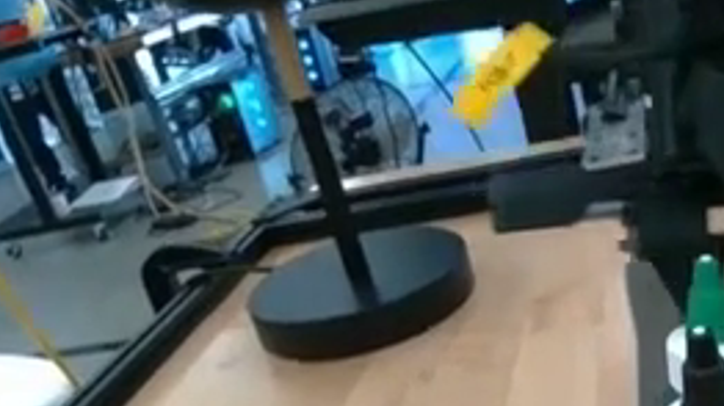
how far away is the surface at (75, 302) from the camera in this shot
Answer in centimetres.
358.5 cm
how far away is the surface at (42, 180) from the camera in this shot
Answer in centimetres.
478.1 cm
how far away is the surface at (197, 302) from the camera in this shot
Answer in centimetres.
70.6 cm
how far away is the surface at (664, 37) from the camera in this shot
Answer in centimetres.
28.9 cm
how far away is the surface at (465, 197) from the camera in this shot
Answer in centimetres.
76.4 cm
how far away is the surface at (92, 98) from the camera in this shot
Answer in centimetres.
492.2 cm
